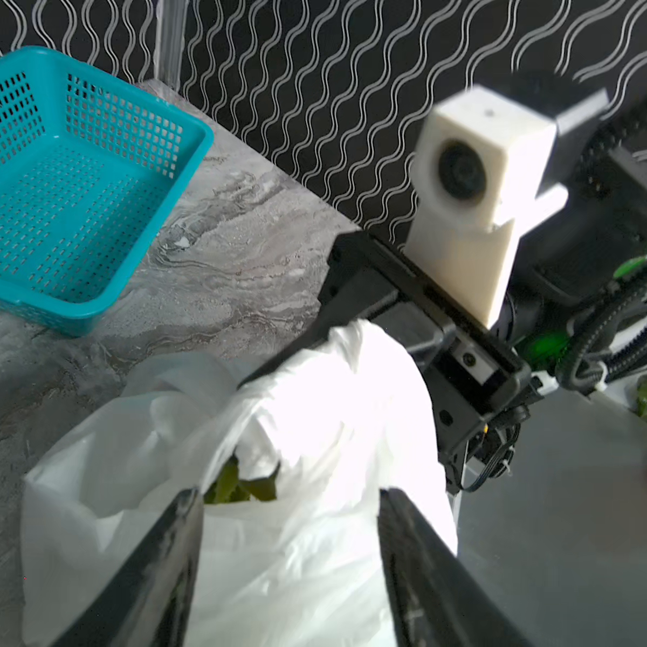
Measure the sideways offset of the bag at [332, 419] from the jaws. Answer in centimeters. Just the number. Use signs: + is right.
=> +1.2
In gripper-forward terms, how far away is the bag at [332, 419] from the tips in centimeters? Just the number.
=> 2.5
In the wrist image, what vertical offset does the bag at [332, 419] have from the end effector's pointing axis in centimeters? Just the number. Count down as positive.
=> -0.6
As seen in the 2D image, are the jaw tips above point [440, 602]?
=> yes
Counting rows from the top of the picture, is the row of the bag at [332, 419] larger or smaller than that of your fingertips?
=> smaller
